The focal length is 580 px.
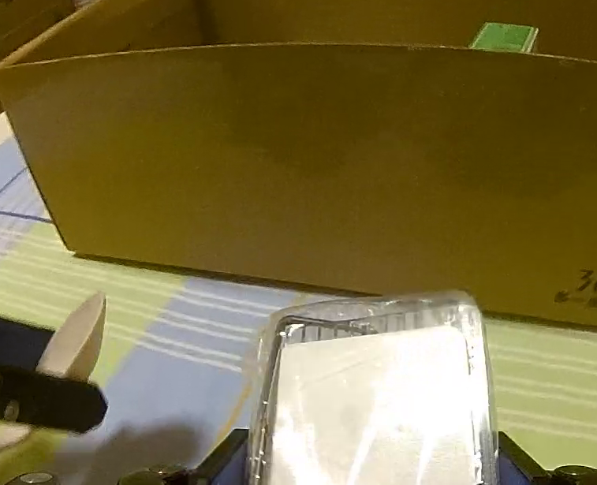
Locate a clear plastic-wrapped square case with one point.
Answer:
(374, 427)

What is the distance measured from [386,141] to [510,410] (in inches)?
4.65

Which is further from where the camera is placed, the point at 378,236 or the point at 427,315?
the point at 378,236

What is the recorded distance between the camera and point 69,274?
0.335 metres

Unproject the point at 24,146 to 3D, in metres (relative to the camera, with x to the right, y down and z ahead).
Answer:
(-0.151, -0.055, 0.298)

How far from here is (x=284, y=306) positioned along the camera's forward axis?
28.8 cm

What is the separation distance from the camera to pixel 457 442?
0.119 m

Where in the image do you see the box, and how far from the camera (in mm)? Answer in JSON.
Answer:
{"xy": [371, 167], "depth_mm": 229}

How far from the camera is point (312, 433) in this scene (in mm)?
129

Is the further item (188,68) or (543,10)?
(543,10)

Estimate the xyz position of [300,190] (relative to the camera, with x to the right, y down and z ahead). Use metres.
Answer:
(0.001, -0.022, 0.251)

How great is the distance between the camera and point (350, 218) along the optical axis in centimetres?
25.1

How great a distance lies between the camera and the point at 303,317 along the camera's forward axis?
0.151 meters

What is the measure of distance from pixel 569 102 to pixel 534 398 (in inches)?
4.74

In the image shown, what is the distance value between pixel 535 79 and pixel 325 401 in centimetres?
12.7

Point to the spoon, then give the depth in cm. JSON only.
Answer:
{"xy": [79, 341], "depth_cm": 19.1}

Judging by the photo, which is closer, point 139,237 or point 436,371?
point 436,371

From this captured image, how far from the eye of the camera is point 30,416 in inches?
6.37

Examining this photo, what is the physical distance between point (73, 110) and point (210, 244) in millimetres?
96

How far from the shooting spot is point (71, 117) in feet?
0.885
